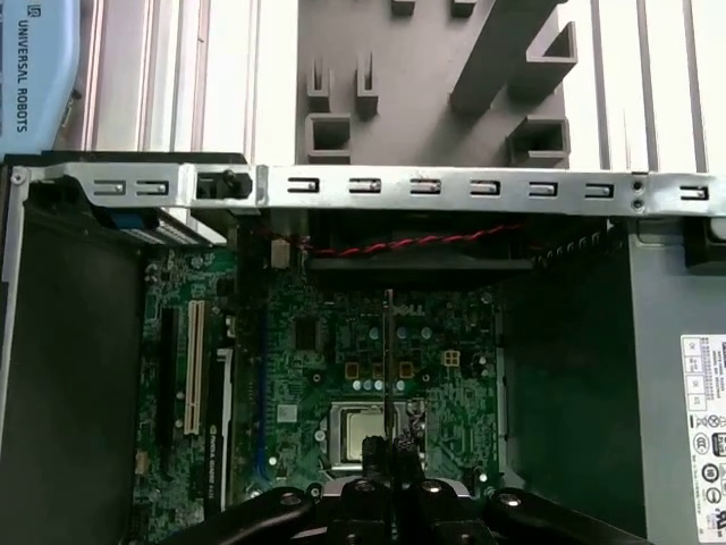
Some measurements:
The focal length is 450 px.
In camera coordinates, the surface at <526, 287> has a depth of 28 cm.
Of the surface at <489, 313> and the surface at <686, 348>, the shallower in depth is the surface at <686, 348>.
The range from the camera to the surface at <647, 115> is 36 cm.
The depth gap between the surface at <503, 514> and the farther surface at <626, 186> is 7 cm.
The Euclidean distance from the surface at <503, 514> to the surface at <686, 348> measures 12 cm.
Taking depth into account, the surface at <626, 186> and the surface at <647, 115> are 25 cm apart.
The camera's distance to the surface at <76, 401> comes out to 22 cm.
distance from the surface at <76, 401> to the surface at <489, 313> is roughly 25 cm
